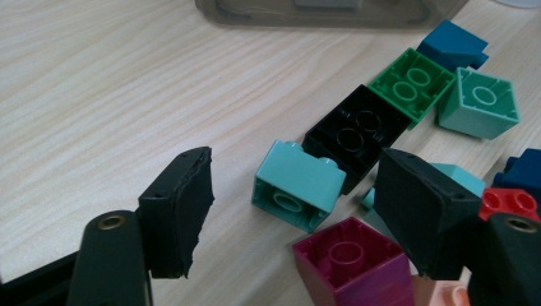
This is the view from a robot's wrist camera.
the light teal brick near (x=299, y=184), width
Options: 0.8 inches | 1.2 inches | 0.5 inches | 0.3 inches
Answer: 1.2 inches
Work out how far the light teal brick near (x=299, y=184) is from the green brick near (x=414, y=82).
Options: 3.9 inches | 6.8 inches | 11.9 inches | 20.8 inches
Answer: 3.9 inches
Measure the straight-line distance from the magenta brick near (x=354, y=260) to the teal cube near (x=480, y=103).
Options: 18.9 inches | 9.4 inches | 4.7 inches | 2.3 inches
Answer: 4.7 inches
